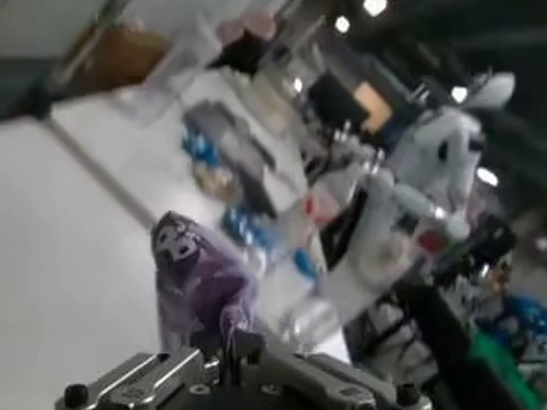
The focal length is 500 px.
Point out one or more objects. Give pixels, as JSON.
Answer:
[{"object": "purple cloth", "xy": [195, 281]}]

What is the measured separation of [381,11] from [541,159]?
3113 millimetres

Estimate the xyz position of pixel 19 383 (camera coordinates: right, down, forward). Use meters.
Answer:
(-0.158, 0.111, 0.290)

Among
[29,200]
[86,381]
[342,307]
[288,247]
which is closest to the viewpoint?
[86,381]

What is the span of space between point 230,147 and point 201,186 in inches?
15.47

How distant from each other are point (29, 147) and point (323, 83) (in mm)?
4344

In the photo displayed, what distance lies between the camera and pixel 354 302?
0.71 metres

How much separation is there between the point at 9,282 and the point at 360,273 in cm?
47.9

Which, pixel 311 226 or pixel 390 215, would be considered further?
pixel 390 215

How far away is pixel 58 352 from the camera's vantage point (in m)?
0.34

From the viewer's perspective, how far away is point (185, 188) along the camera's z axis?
81.2cm

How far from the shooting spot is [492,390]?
95.22 inches

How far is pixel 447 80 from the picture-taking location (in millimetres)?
7827

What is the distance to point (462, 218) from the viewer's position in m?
2.12

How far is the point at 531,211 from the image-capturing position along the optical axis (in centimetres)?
771.0

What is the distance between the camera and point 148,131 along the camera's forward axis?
878 mm

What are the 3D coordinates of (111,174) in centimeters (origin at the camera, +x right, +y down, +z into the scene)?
(-20.6, -3.9, 61.8)

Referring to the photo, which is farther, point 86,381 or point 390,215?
point 390,215
